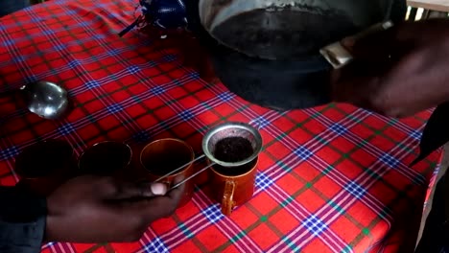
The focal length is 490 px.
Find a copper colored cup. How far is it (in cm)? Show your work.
Pixel: (168, 163)
Edge pixels: (150, 143), (193, 191)
Size in the image = √((193 − 150)² + (191 − 143)²) = 64 px
Real size ≈ 9.5 cm
Distance = focal length × real size / size in the image = 490 × 9.5 / 64 = 72.7 cm
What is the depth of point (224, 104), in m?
0.916
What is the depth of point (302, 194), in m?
0.739
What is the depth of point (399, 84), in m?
0.544
